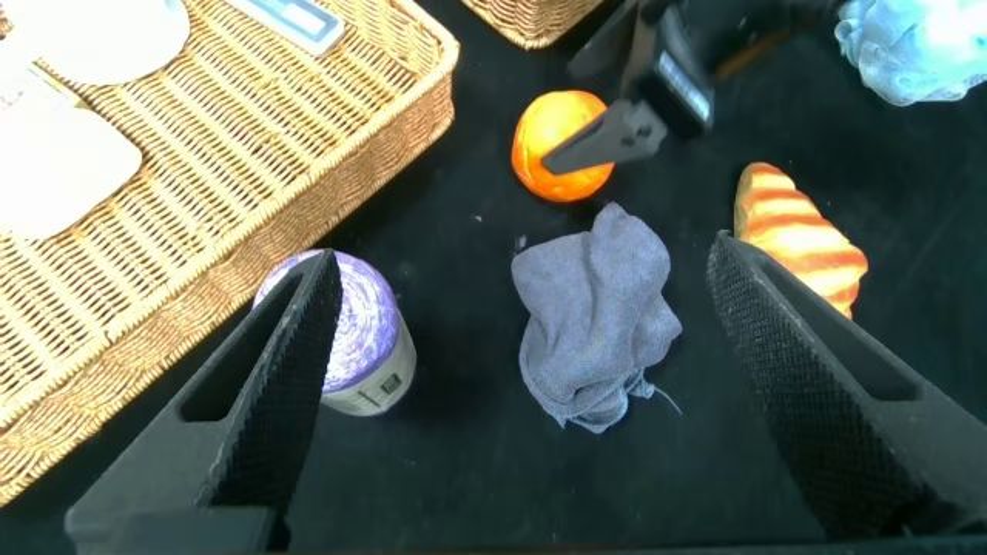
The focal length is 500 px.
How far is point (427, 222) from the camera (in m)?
0.349
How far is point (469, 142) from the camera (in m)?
0.375
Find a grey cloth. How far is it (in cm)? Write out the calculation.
Location: (591, 276)
Edges: (553, 240), (640, 395)
Apparent size = sqrt((640 - 553)^2 + (395 - 240)^2) = 178 px
True size ≈ 11.3 cm
Depth = focal length * true size / apparent size = 500 * 11.3 / 178 = 31.7 cm
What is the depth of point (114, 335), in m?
0.247
